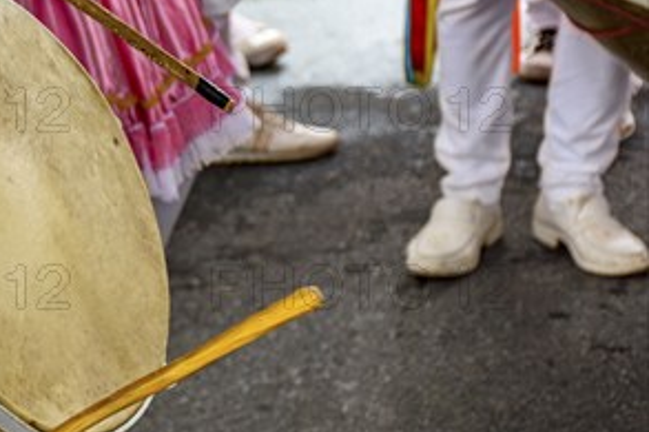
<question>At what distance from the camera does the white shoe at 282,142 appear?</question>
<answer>437.7 centimetres</answer>
